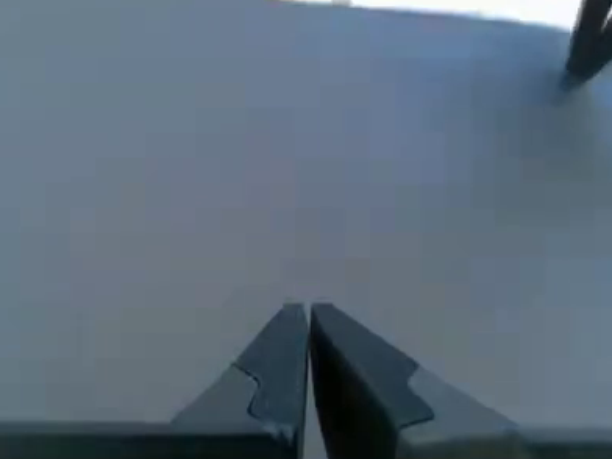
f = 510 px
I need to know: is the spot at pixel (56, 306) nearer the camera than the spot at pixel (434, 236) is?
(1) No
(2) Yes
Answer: (2)
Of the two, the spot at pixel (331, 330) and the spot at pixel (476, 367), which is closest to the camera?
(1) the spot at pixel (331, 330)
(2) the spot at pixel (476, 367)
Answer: (1)
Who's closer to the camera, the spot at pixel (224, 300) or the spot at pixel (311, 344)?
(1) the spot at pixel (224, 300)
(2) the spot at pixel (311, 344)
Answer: (2)
